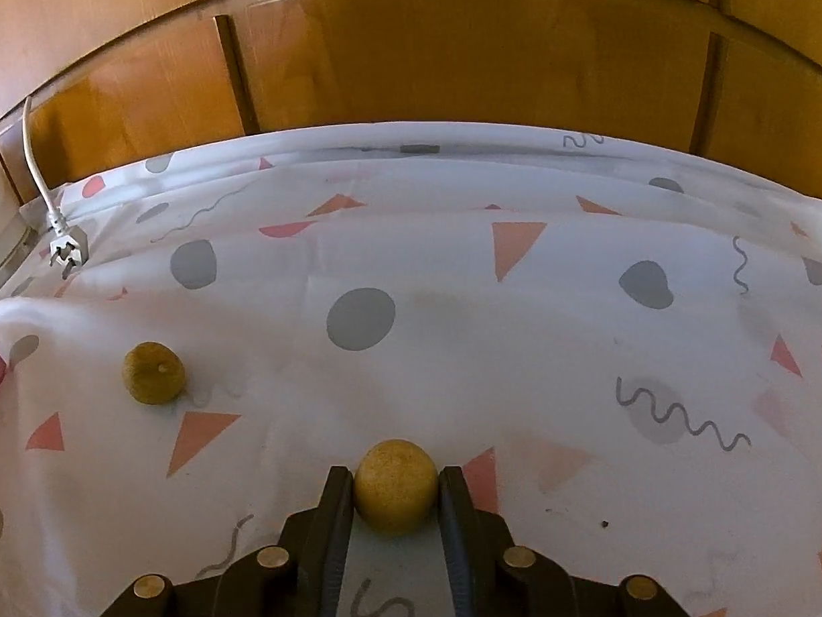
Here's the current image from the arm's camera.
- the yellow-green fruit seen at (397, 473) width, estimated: 0.9 in.
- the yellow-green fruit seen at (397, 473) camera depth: 4.4 in.
